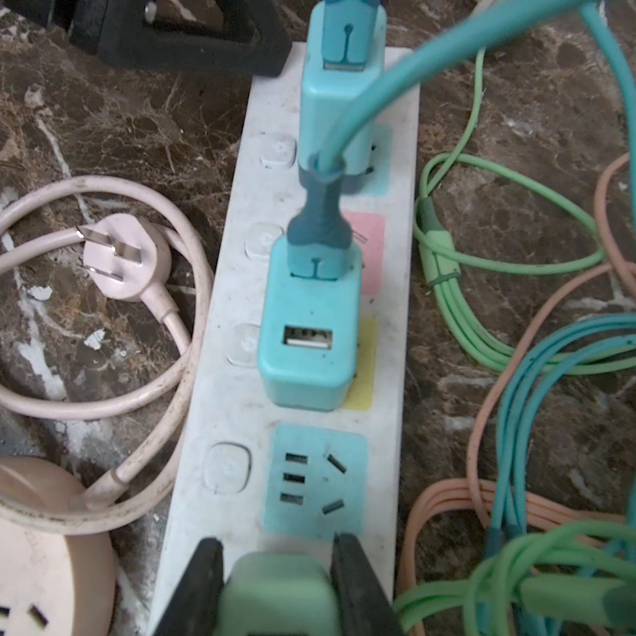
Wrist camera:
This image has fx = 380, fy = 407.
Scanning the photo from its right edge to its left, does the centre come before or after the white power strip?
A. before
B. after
A
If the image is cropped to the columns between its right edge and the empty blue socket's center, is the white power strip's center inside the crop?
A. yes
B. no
B
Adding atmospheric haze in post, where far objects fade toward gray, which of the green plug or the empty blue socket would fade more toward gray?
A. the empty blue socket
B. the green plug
A
